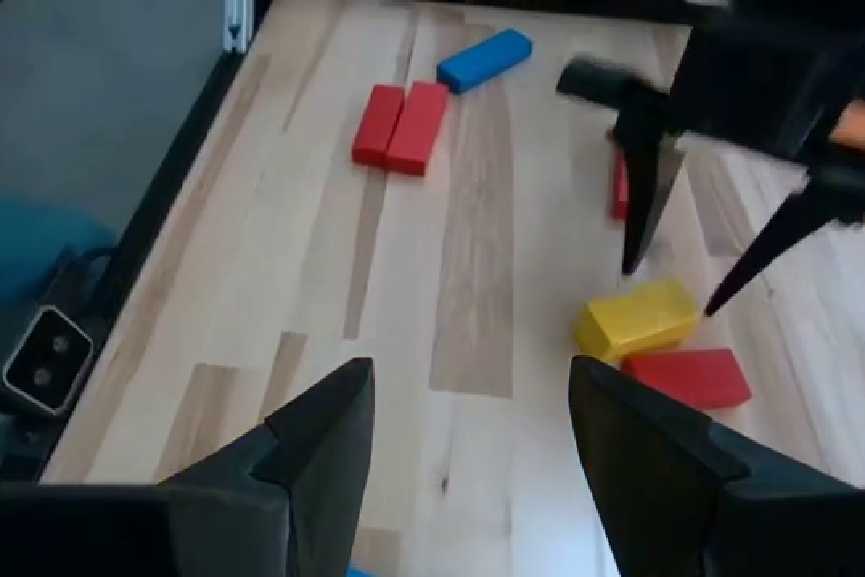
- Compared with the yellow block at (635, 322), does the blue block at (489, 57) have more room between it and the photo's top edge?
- no
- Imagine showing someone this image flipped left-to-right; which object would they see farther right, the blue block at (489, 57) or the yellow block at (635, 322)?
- the blue block
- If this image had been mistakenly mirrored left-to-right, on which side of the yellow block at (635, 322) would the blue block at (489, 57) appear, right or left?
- right
